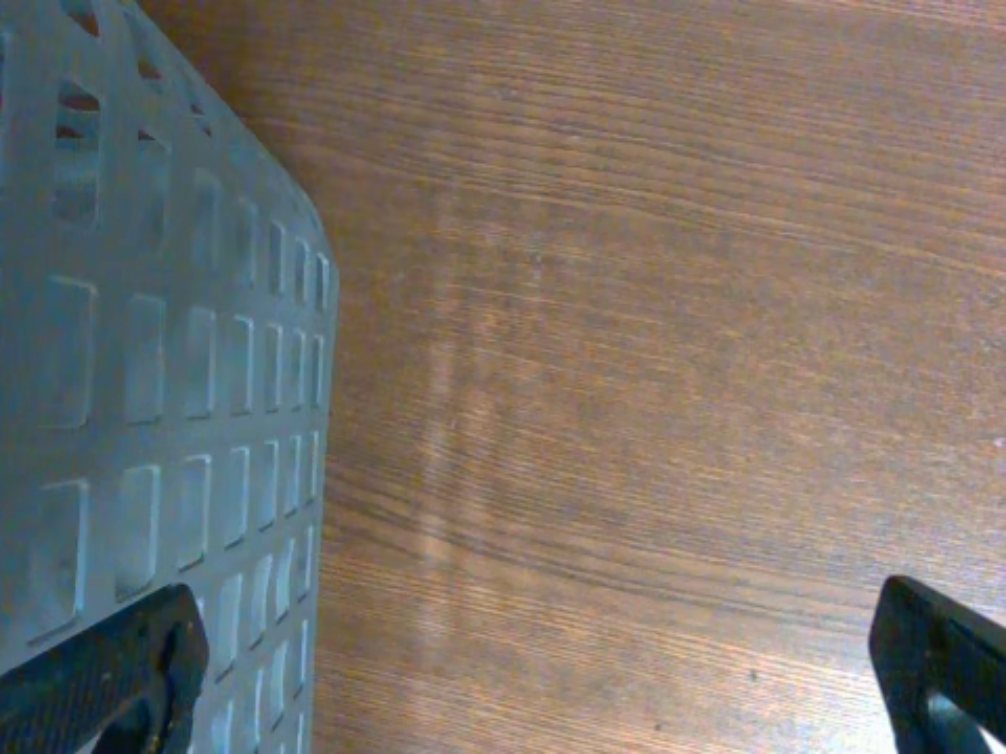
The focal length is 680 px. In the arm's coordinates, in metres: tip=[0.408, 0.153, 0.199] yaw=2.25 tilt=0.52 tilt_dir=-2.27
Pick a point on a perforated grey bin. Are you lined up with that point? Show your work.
Perforated grey bin: pixel (61, 357)
Spot straight below the gripper: (591, 479)
Gap right in the image ≈ -0.084 m
Gap up in the image ≈ 0.038 m
Image right, in the arm's axes = (cos(yaw), sin(yaw)) = (cos(2.25), sin(2.25)) = (-0.628, 0.778)
Image up, in the arm's axes = (-sin(yaw), cos(yaw)) = (-0.778, -0.628)
Move = gap right × image right + gap up × image up = -0.084 × (-0.628, 0.778) + 0.038 × (-0.778, -0.628) = (0.023, -0.089) m
Target = tip + move = (0.408, 0.153) + (0.023, -0.089) = (0.431, 0.064) m
Length of the move = √(0.023² + (-0.089)²) = 0.092 m
Lined up (within 0.02 m)? 0.092 ≥ 0.02, so no
